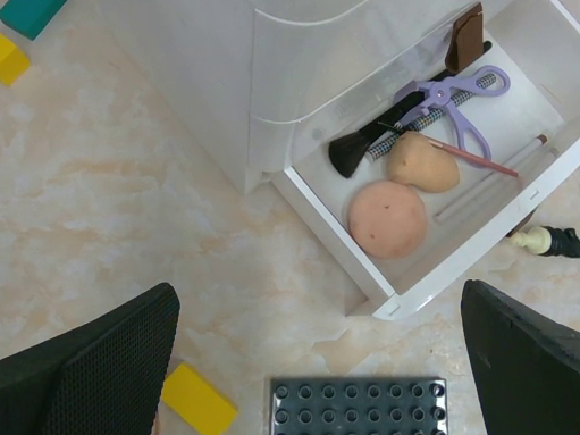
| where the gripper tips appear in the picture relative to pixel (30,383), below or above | Above |
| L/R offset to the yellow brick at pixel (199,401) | Left by 8 centimetres |
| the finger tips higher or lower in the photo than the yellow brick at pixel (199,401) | Higher |
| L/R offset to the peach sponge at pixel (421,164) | Right by 7 centimetres |
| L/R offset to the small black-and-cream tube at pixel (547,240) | Right by 17 centimetres |
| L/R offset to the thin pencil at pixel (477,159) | Right by 12 centimetres |
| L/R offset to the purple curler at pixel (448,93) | Right by 10 centimetres |
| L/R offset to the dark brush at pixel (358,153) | Right by 3 centimetres |
